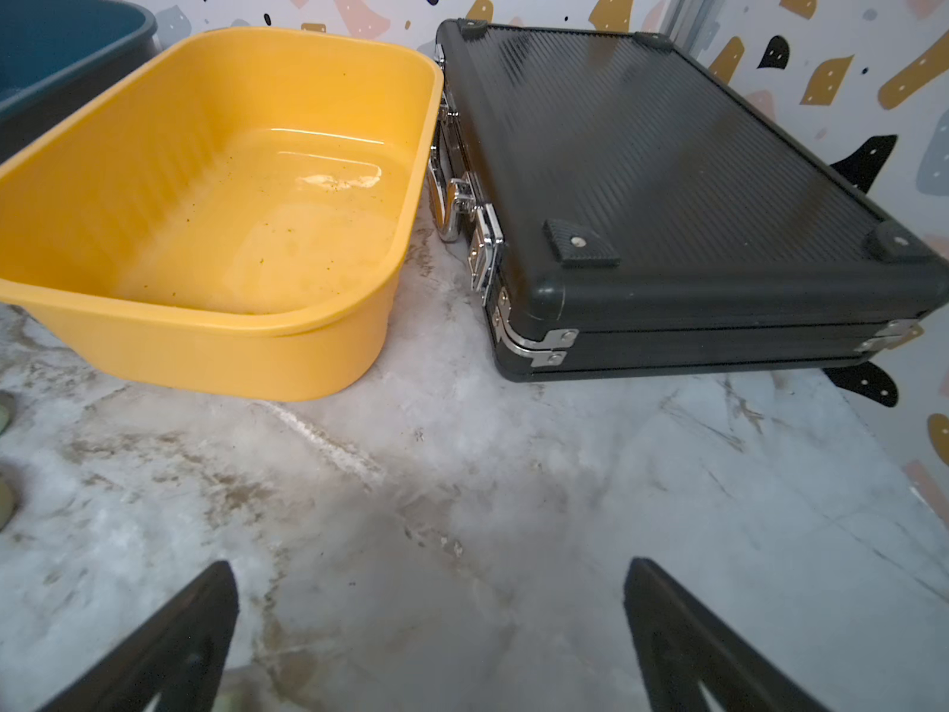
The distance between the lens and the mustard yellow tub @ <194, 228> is 24 centimeters.
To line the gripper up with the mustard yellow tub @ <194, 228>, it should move 14 centimeters to the left and 4 centimeters up.
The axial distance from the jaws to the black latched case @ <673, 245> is 11 centimeters.
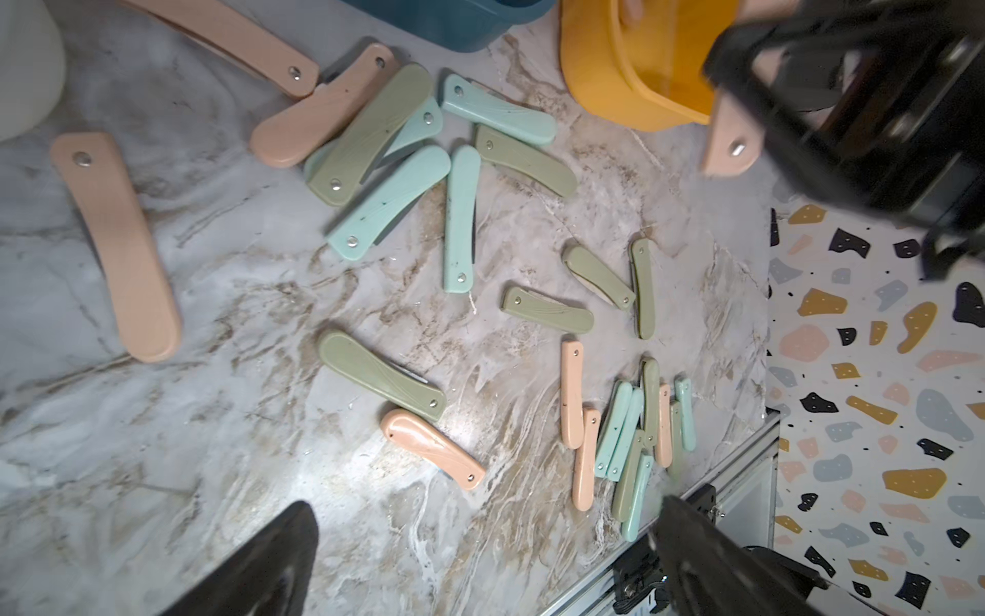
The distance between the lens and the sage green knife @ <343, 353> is 22 centimeters.
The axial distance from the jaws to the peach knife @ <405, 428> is 12 centimeters.
